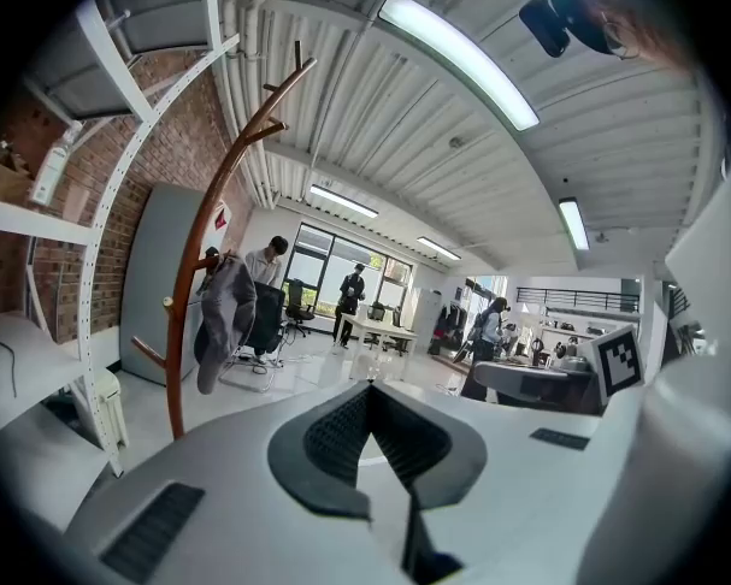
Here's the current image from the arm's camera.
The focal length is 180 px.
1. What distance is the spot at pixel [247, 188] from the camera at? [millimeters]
2727
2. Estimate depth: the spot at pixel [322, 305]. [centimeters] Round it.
447
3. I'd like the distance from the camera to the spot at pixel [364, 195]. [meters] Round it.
3.04
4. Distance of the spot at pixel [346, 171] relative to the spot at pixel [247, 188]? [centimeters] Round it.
191
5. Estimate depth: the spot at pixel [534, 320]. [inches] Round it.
152
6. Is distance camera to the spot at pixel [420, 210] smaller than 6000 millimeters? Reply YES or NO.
YES
